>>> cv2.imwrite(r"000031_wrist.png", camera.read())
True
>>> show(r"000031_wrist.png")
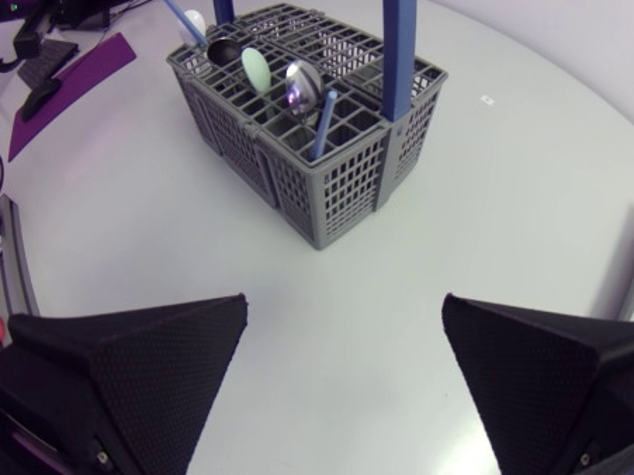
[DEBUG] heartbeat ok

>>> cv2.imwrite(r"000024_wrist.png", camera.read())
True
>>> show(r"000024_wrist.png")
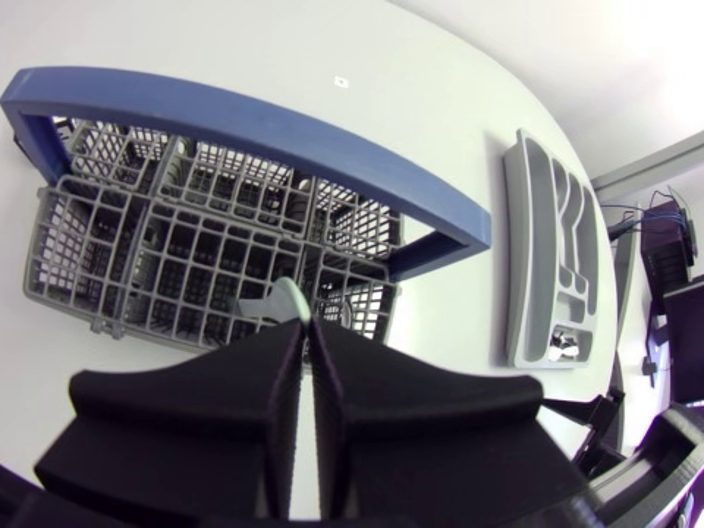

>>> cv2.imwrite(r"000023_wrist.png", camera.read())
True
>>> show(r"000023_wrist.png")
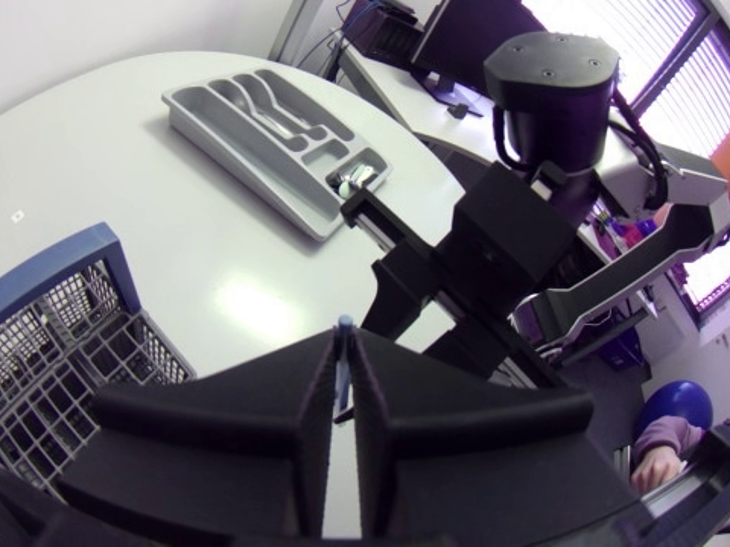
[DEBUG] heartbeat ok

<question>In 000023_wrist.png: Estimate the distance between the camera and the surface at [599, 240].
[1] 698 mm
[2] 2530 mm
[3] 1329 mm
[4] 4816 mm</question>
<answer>[3] 1329 mm</answer>
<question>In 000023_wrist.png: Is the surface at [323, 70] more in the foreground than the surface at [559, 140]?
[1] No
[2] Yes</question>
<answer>[1] No</answer>
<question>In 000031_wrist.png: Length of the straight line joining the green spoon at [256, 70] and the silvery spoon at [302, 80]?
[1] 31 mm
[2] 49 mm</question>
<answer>[2] 49 mm</answer>
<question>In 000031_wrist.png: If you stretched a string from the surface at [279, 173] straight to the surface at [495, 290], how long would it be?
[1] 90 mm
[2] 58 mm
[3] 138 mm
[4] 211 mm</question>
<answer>[4] 211 mm</answer>
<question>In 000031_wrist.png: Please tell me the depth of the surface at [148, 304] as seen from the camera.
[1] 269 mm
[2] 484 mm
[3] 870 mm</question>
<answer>[1] 269 mm</answer>
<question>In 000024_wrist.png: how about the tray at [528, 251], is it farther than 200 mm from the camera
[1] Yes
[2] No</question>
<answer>[1] Yes</answer>
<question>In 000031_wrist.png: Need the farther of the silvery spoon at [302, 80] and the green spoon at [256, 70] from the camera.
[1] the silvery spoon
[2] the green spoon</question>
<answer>[2] the green spoon</answer>
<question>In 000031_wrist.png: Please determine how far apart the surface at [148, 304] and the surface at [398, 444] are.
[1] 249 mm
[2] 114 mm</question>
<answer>[1] 249 mm</answer>
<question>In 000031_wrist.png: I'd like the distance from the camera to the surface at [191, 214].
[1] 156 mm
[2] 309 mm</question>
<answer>[2] 309 mm</answer>
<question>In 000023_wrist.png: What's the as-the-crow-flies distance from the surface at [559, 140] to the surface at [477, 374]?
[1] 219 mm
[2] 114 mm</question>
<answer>[2] 114 mm</answer>
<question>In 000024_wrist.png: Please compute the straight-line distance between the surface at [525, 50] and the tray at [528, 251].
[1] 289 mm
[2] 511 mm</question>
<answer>[2] 511 mm</answer>
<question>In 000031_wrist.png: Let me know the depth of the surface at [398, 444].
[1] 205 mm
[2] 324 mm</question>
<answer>[1] 205 mm</answer>
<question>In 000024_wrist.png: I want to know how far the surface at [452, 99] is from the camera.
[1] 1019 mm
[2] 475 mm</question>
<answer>[2] 475 mm</answer>
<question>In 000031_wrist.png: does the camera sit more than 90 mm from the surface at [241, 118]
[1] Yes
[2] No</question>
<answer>[1] Yes</answer>
